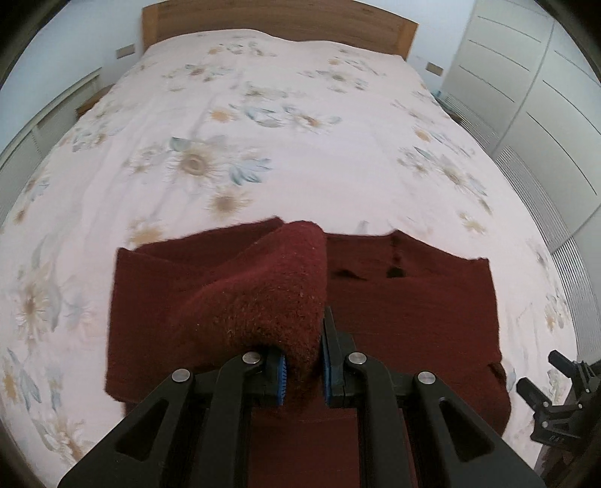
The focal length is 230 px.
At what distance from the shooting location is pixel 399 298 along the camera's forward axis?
26.1 centimetres

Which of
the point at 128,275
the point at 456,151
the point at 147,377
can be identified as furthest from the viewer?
the point at 456,151

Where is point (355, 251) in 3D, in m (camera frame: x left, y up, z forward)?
(-0.067, 0.002, 0.288)

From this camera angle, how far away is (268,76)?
0.622m

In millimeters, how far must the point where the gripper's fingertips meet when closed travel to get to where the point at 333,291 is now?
127

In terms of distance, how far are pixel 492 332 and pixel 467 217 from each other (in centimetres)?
25.4

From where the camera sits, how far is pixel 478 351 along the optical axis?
0.238m

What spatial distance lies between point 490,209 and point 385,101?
20.92 inches

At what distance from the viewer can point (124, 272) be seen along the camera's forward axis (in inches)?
8.11

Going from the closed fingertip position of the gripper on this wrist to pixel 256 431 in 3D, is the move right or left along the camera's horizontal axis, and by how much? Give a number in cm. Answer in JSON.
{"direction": "left", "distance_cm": 4.6}

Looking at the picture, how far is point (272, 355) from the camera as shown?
7.8 cm

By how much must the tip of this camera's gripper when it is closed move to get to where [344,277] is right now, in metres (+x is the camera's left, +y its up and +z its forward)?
(-0.048, 0.007, 0.136)

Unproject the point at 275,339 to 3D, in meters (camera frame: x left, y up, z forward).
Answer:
(0.010, -0.032, 0.080)

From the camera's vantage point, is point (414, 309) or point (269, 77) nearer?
point (414, 309)

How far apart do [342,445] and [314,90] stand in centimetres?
84.3

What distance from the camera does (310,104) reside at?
535 millimetres

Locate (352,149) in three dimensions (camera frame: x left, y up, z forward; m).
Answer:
(-0.101, 0.215, 0.435)

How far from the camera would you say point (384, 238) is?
0.310 metres

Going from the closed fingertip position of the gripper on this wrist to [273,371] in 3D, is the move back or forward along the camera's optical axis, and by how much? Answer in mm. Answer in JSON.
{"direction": "back", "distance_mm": 60}

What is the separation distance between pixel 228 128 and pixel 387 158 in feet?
1.131

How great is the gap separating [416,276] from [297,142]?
32.7cm

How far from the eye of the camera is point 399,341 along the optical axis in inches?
9.22

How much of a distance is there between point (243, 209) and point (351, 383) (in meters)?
0.280

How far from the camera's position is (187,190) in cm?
31.0

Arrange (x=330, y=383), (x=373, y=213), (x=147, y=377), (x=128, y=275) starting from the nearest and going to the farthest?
(x=330, y=383) → (x=147, y=377) → (x=128, y=275) → (x=373, y=213)

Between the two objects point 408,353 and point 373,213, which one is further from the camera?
point 373,213

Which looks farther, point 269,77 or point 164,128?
point 269,77
